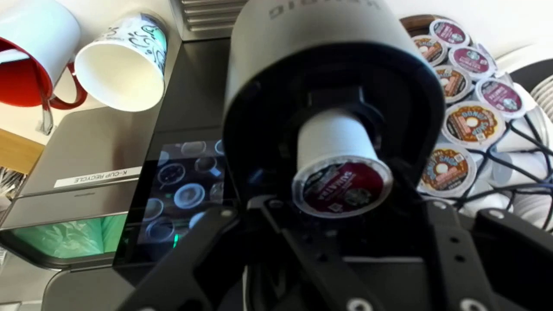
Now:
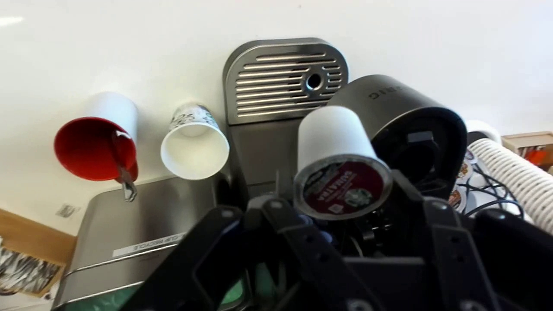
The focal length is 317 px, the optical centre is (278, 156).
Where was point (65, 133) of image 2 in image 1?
out of view
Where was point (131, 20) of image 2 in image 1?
out of view
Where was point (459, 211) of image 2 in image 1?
[460, 192]
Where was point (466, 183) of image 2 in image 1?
[487, 150]
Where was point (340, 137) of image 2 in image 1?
moved
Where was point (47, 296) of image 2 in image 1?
hidden
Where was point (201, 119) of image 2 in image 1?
[123, 35]
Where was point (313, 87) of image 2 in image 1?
out of view
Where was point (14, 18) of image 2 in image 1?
out of view
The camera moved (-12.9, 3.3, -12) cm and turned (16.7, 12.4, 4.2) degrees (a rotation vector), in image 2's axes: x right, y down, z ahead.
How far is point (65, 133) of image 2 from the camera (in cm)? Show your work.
Match in image 1: out of view, so can't triangulate
Estimated depth ≈ 37.8 cm
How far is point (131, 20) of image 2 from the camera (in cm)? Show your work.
Match in image 1: out of view, so can't triangulate
Estimated depth ≈ 42.8 cm
